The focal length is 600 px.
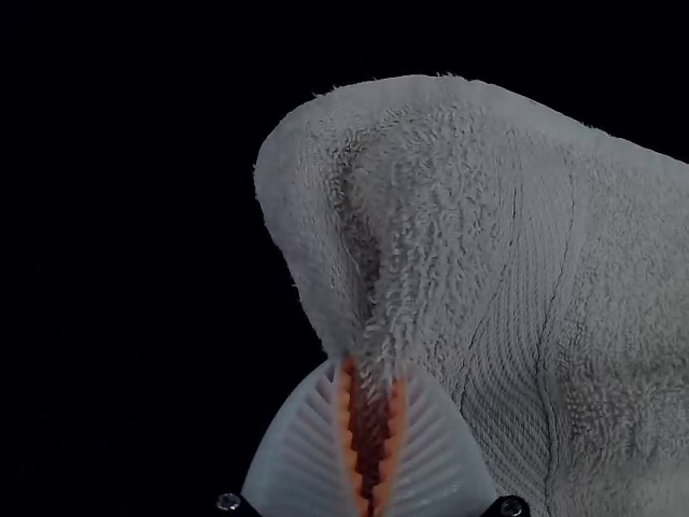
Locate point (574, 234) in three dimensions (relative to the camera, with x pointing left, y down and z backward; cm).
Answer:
(-5.3, -0.9, -15.1)

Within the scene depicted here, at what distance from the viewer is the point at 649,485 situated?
142 mm

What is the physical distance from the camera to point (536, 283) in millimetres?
148

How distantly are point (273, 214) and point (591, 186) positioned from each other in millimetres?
86

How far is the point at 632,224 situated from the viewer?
155 mm

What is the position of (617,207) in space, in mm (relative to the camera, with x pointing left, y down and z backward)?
(-69, -18, -155)

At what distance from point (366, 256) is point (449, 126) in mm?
40

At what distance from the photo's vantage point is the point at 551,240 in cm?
14.9

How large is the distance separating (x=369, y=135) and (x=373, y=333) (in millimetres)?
48

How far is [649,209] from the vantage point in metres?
0.157

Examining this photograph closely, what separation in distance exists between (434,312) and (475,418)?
0.030 metres

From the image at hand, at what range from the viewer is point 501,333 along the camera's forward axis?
145mm

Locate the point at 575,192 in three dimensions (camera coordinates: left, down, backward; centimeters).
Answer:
(-5.5, -2.1, -15.3)

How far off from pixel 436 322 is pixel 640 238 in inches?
2.68

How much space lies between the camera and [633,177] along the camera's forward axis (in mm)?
158

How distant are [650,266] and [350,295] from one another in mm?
88

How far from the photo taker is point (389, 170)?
139 millimetres

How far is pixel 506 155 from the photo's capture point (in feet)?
0.487
